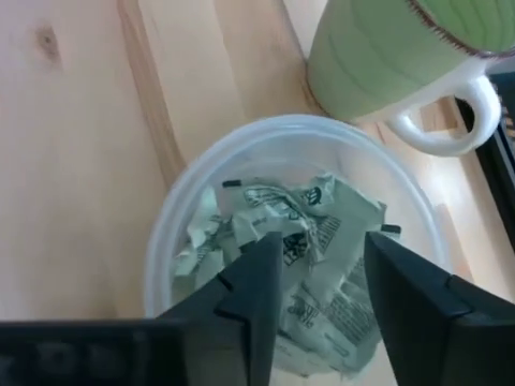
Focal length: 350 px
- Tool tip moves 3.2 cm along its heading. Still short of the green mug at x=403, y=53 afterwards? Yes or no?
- Yes
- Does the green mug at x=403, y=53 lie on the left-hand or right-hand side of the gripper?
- Right
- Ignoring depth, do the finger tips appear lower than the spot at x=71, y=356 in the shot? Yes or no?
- No
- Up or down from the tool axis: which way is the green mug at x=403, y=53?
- Up
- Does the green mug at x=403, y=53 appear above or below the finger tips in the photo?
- Above
